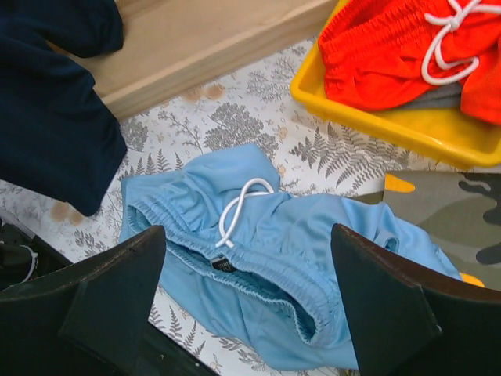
Prompt: to reach the white drawstring at (451,23) do the jaws go right?
[1] Yes [2] No
Response: 1

Prompt: Determine if the end effector, advanced 30 inches along its pointing direction, would still be short of the white drawstring at (451,23).
[1] Yes [2] No
Response: 2

